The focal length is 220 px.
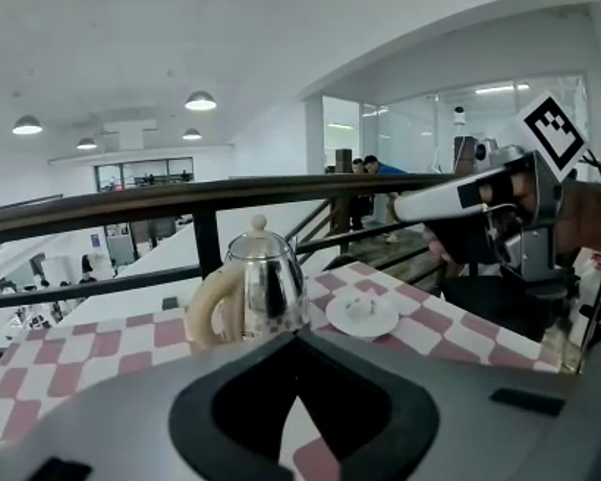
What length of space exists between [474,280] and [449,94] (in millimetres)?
3344

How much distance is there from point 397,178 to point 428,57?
9.506 ft

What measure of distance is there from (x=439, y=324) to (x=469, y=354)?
9.3cm

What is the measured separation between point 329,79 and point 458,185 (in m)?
2.924

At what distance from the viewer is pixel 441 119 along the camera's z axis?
3.016m

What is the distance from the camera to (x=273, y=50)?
2.693 meters

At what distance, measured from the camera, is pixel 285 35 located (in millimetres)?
2355

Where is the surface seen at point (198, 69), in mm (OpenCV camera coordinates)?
(-1907, -3199, 3216)

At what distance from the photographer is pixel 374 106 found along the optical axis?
3848 millimetres

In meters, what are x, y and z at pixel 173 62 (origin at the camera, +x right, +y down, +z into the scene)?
(-2.240, -3.134, 2.848)

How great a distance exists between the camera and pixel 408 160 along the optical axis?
3761 millimetres

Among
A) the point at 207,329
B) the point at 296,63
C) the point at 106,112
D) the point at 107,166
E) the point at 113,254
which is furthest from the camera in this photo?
the point at 113,254

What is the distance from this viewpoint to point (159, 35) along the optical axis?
2.138 meters

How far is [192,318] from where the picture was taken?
0.246 metres

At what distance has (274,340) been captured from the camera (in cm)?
9.9

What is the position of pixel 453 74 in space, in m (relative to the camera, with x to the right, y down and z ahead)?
(2.263, -2.341, 2.336)

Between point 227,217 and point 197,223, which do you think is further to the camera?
point 227,217

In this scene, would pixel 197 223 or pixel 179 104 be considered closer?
pixel 197 223

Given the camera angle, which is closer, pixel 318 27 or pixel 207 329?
pixel 207 329

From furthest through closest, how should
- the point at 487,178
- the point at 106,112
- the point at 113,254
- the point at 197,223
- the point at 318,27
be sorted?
the point at 113,254
the point at 106,112
the point at 318,27
the point at 197,223
the point at 487,178

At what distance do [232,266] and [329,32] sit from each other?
279.7cm

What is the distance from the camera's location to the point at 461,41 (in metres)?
1.756

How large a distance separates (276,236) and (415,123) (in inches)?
167.74
